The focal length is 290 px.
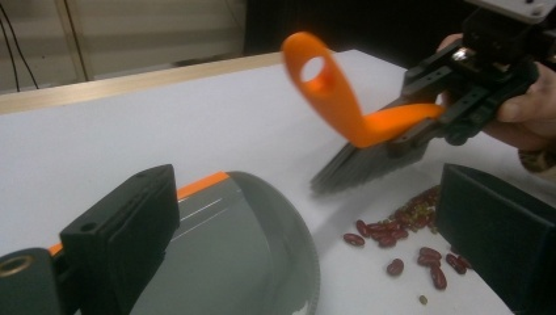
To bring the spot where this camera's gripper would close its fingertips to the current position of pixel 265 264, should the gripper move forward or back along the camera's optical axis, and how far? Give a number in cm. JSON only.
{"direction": "forward", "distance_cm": 7.8}

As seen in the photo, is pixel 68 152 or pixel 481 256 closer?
pixel 481 256

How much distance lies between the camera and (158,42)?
1.436 metres

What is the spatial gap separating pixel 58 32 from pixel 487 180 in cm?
149.6

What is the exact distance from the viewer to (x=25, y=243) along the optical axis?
18.2 cm

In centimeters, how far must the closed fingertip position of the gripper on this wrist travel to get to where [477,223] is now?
6.0

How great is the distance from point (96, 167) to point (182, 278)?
0.139 m

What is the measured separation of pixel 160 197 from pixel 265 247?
0.449 feet

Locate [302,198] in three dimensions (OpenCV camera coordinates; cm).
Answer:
(2.1, 3.6, 25.1)

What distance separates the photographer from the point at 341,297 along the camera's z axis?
18.3 centimetres

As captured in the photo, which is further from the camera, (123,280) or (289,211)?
(289,211)

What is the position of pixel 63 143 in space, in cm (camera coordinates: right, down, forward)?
(-20.1, -1.3, 26.4)

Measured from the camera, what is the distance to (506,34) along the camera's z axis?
0.644ft

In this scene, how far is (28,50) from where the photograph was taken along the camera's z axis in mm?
1078

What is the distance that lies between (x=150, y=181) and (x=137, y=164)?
200 millimetres

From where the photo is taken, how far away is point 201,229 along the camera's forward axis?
206 mm

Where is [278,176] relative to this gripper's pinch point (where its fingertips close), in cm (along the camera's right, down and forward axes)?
(-0.9, 1.0, 15.8)

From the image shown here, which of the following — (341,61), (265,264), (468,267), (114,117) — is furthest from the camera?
(341,61)

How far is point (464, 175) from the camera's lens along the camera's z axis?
7.5 cm

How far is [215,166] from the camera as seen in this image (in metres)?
0.270

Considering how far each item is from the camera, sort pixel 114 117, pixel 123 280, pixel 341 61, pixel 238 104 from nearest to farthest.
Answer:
pixel 123 280 → pixel 114 117 → pixel 238 104 → pixel 341 61

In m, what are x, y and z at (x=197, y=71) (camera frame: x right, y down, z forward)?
(-0.139, -0.148, 0.490)

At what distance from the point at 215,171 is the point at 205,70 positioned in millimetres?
296

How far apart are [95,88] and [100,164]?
0.656 ft

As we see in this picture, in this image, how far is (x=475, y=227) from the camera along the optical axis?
0.235 ft

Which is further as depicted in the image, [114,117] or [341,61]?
[341,61]

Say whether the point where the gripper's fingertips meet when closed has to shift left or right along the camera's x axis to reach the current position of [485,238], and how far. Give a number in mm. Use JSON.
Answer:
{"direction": "right", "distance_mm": 41}
